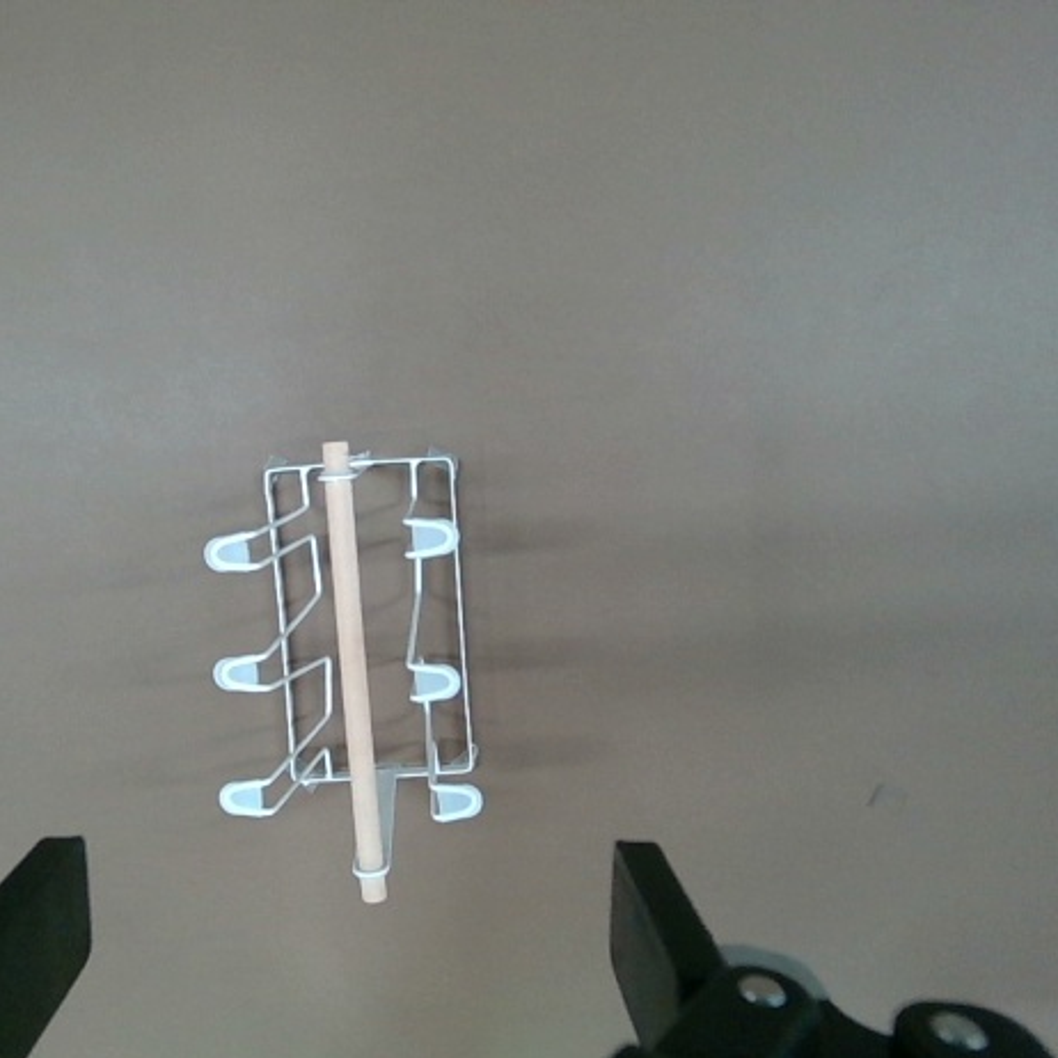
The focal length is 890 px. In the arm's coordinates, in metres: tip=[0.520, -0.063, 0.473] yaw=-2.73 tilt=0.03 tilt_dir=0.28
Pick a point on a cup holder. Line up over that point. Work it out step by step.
Cup holder: pixel (351, 665)
Where the gripper would land: (410, 589)
Offset right in the picture ≈ -0.028 m
Offset up in the picture ≈ -0.018 m
Picture right, in the arm's axes = (cos(yaw), sin(yaw)) = (cos(-2.73), sin(-2.73)) = (-0.916, -0.400)
Picture up, in the arm's axes = (-sin(yaw), cos(yaw)) = (0.400, -0.916)
Move = offset right × picture right + offset up × picture up = -0.028 × (-0.916, -0.400) + (-0.018) × (0.400, -0.916) = (0.018, 0.028) m
Goal = tip + move = (0.520, -0.063) + (0.018, 0.028) = (0.538, -0.035) m
Length of the move = √(0.018² + 0.028²) = 0.033 m
Already lined up (within 0.02 m)? 0.033 ≥ 0.02, so no
